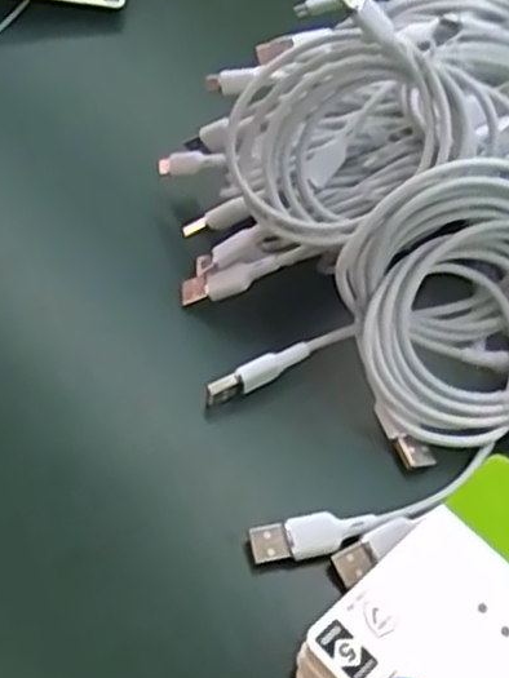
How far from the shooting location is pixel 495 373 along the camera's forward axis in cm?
38.6

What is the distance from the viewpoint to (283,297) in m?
0.40

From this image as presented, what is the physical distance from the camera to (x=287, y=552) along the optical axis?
337mm

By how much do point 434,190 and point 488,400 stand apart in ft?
0.29

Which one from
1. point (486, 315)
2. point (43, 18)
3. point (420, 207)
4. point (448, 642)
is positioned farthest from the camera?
point (43, 18)

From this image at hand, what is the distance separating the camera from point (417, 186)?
1.109 feet

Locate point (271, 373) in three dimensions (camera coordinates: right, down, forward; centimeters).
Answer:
(0.7, 1.4, 37.6)

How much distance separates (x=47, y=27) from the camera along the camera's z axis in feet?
1.68

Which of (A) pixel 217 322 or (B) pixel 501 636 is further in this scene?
(A) pixel 217 322

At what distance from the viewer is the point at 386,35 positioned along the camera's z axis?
32.2 cm

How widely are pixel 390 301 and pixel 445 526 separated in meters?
0.09

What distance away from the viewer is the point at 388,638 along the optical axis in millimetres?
286

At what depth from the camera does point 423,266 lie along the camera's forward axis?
359mm

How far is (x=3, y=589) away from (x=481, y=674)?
0.55 m

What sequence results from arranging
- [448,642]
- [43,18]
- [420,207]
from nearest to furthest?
[448,642]
[420,207]
[43,18]

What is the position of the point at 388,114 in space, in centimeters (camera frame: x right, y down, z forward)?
(5.6, -9.4, 38.0)

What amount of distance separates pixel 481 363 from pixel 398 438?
0.165 feet

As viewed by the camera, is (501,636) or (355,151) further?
(355,151)

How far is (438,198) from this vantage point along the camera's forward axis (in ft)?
1.12

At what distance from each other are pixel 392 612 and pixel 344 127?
0.18 m

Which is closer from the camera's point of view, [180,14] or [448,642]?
[448,642]

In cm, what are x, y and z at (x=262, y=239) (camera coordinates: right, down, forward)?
(0.3, -4.2, 38.5)

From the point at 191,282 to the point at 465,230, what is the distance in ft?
0.39
